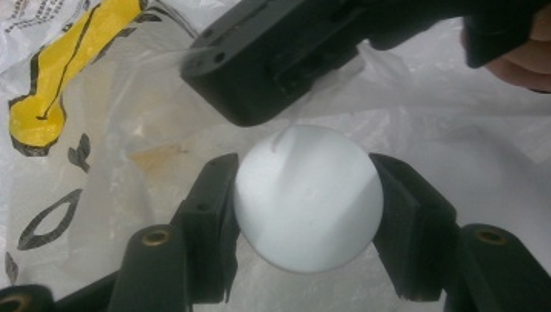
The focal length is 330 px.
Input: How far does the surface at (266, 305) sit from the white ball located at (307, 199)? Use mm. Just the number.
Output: 117
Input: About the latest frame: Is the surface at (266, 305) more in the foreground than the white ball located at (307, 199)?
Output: no
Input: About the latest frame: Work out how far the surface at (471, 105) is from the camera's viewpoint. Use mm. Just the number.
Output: 264
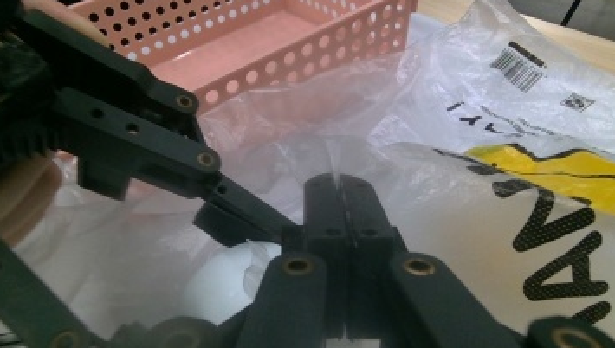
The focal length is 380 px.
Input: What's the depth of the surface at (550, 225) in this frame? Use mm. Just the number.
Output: 133
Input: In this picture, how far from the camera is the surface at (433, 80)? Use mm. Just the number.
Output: 296
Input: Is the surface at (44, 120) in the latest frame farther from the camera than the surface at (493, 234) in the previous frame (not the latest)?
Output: yes
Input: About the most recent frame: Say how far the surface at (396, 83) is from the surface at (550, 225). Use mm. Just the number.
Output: 184
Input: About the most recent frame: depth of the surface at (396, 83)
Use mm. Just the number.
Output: 294
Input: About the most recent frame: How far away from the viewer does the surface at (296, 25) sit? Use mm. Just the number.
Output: 432
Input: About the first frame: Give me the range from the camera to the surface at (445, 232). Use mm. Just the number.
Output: 69
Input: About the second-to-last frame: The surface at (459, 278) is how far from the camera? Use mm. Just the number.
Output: 66
